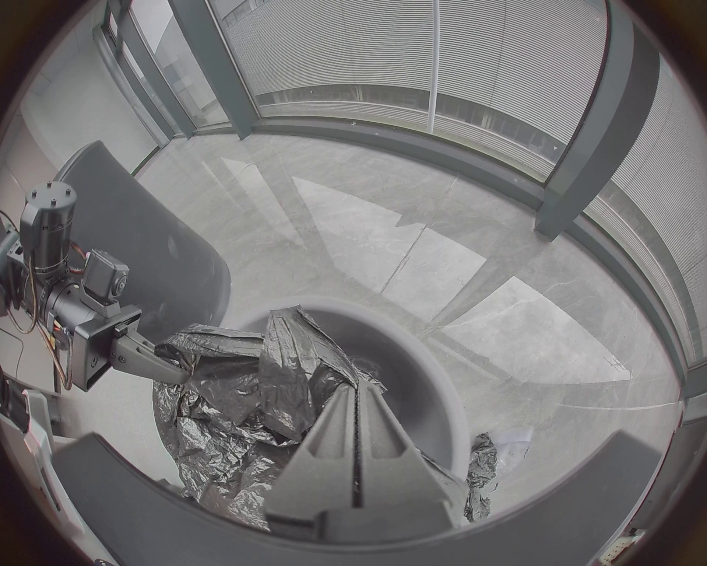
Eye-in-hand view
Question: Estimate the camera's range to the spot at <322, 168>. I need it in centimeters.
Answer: Around 55 centimeters

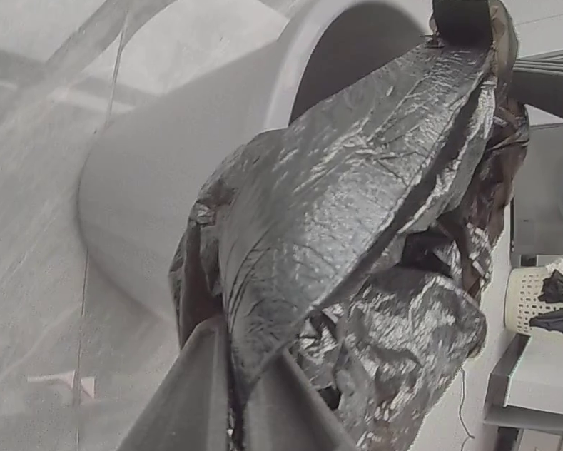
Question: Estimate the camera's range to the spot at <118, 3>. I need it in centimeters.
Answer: Around 27 centimeters

